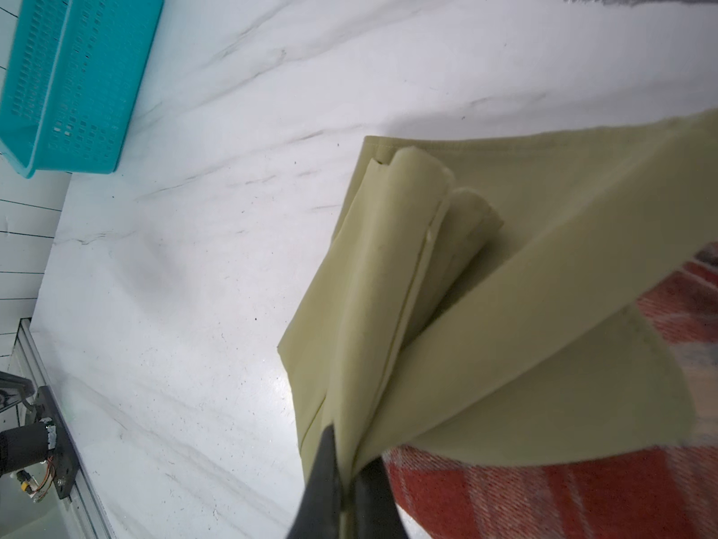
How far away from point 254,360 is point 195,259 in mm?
144

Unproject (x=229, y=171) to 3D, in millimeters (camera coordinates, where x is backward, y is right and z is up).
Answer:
(-341, -149, 105)

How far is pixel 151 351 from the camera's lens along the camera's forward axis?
0.39 metres

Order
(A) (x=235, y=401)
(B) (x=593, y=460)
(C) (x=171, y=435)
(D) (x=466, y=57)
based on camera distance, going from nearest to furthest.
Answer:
(B) (x=593, y=460)
(D) (x=466, y=57)
(A) (x=235, y=401)
(C) (x=171, y=435)

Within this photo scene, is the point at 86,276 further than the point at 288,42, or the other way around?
the point at 86,276

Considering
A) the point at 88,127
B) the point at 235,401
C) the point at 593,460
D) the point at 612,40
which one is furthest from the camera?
the point at 88,127

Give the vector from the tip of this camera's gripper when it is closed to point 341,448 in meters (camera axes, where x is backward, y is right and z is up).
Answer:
(0.020, -0.002, 0.009)

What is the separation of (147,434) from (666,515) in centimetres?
47.9

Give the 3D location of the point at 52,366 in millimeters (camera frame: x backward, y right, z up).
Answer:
(-522, -553, -163)

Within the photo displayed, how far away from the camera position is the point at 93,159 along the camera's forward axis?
1.423 ft

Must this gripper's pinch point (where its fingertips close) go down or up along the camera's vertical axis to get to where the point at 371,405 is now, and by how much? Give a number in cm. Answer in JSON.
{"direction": "up", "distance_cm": 1.9}

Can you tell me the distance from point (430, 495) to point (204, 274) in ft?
1.00

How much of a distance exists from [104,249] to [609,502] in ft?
2.06

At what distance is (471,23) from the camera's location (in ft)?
0.75

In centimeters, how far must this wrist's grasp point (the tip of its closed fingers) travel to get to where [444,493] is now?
11.6

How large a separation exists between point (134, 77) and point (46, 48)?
0.21 meters

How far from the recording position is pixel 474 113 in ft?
0.73

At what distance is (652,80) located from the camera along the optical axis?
181 millimetres

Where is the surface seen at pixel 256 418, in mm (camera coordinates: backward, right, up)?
(-296, -102, -138)

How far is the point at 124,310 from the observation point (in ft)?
1.39

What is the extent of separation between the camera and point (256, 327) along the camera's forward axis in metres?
0.31

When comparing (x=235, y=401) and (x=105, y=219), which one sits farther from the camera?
(x=105, y=219)

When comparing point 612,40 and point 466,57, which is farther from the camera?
point 466,57

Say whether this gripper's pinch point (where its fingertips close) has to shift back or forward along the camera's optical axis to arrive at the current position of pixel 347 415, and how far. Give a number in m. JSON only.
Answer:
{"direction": "back", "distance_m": 0.020}

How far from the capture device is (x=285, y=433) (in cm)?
28.0

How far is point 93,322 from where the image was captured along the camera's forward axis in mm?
464

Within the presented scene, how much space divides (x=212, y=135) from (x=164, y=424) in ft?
1.10
